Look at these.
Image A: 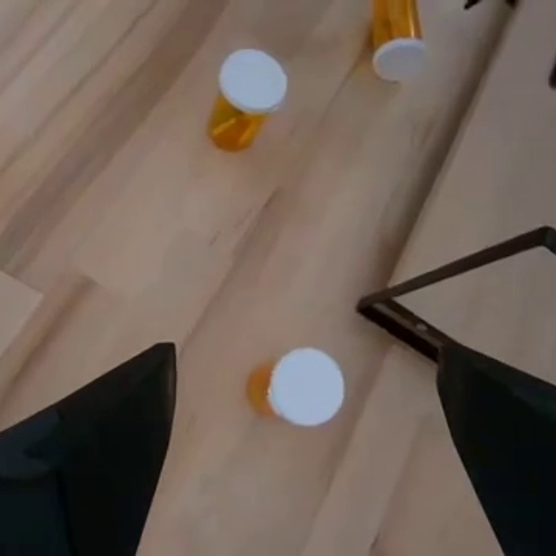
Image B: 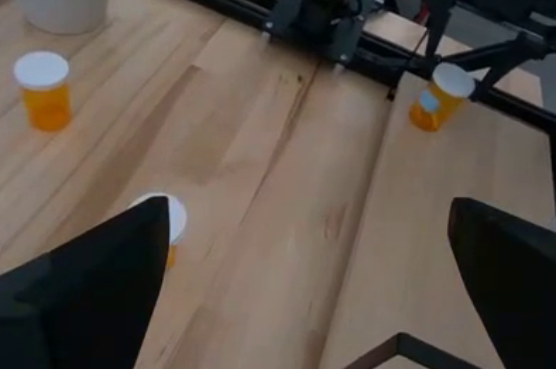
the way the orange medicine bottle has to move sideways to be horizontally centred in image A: left.
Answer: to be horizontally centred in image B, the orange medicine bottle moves left.
